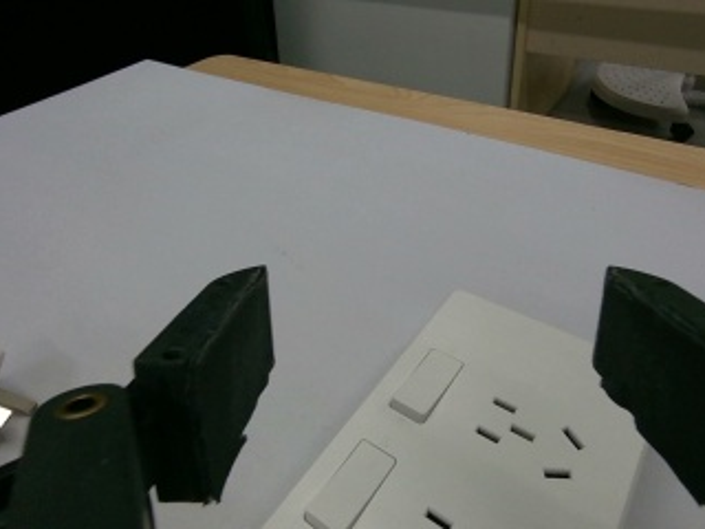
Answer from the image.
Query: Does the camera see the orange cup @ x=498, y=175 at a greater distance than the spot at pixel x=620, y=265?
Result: No orange cup in view, so I can't say.
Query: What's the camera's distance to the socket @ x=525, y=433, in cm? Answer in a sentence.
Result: The distance between the lens and the socket @ x=525, y=433 is 15.0 cm.
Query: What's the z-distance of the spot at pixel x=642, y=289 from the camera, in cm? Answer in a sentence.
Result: Looking through the camera, the spot at pixel x=642, y=289 is about 8.3 cm away.
